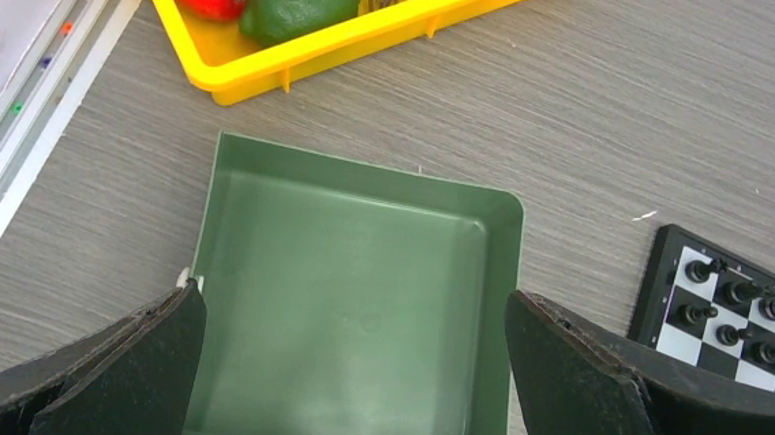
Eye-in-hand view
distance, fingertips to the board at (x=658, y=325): 0.320m.
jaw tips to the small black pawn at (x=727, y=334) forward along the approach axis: 0.109m.
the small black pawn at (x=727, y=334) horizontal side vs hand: Right.
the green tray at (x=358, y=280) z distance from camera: 0.370m.
